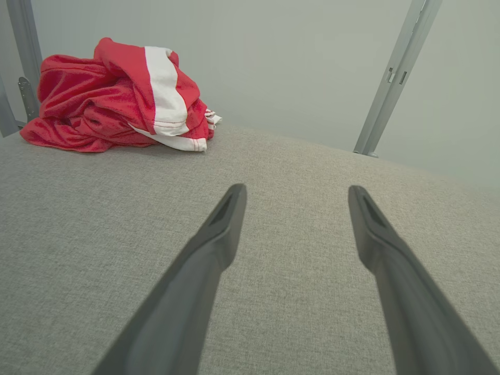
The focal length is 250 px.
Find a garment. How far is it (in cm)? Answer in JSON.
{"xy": [119, 97], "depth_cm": 29.0}
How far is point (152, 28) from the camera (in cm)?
65.3
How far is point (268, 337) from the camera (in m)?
0.19
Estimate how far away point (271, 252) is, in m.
0.24
